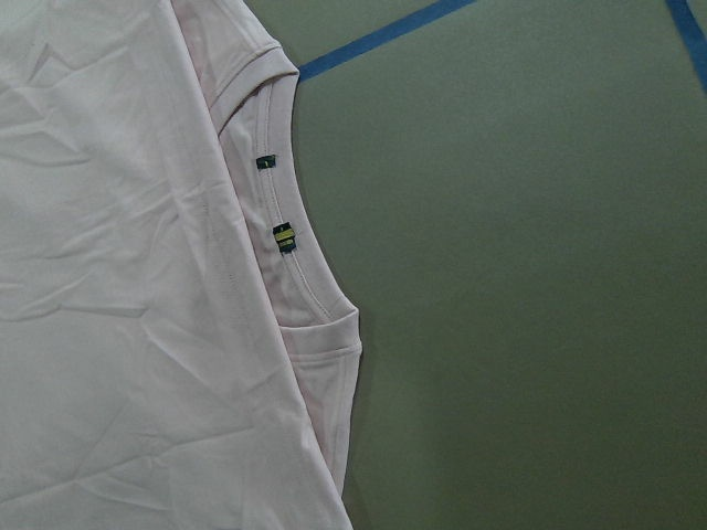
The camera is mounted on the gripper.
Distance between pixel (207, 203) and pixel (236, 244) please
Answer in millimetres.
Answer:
35 mm
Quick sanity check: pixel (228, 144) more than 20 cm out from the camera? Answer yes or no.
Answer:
yes
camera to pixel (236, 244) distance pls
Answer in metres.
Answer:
0.317 m
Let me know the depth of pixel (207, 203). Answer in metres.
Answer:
0.326 m
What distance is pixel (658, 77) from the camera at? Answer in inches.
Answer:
10.3 in
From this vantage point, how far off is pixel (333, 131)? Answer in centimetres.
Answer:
31.1 cm
